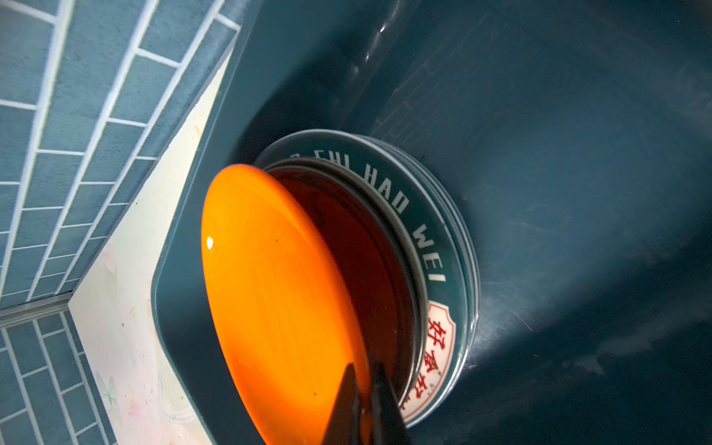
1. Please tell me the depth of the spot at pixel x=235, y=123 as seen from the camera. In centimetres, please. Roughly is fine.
Estimated at 15 centimetres.
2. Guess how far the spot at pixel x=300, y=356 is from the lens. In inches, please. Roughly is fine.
Estimated at 5 inches.
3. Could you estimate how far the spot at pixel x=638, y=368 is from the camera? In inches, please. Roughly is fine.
Approximately 5 inches.
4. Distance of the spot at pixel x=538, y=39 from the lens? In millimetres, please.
Roughly 125 millimetres.
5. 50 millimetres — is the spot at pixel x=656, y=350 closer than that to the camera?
Nope
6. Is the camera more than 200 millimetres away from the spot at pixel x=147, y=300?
Yep
